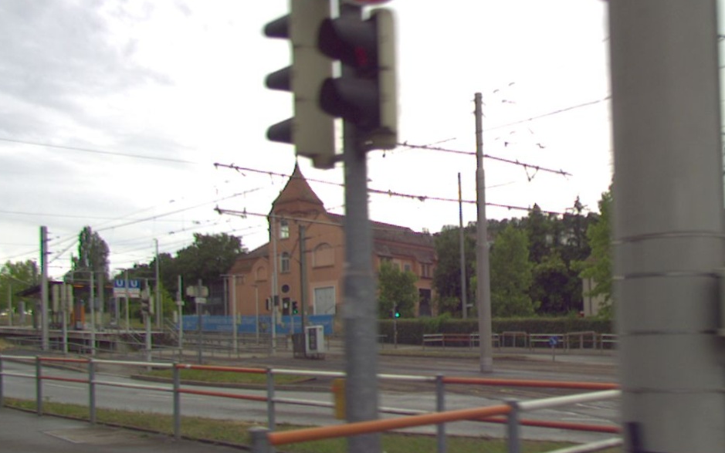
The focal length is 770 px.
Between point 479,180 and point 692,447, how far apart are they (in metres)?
17.3

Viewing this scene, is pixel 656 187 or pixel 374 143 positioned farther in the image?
pixel 374 143

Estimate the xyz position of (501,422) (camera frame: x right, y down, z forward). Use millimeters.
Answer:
(2241, 3064, 12020)

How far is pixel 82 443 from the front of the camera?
33.7ft

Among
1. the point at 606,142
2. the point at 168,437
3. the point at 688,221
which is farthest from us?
the point at 168,437

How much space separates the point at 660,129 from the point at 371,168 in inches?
53.9

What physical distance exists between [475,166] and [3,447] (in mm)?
18455

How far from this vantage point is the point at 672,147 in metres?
3.16

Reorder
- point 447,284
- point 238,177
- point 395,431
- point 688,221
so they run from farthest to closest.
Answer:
point 447,284, point 238,177, point 395,431, point 688,221

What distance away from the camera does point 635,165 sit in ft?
10.7

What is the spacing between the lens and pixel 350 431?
10.1 meters

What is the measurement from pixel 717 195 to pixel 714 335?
57 cm

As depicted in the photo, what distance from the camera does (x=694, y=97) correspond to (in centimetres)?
317

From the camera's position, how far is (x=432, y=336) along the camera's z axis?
54.3m

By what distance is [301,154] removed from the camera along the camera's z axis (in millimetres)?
3985

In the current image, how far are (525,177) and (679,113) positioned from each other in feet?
80.9

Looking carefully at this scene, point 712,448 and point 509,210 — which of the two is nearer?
point 712,448

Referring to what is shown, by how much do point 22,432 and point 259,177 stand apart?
18.4m

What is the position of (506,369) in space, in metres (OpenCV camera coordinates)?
(5.55, 5.31, 28.81)

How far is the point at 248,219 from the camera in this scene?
28998mm

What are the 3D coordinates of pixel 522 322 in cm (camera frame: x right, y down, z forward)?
(1013, 587, 4747)

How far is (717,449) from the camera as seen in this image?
8734mm
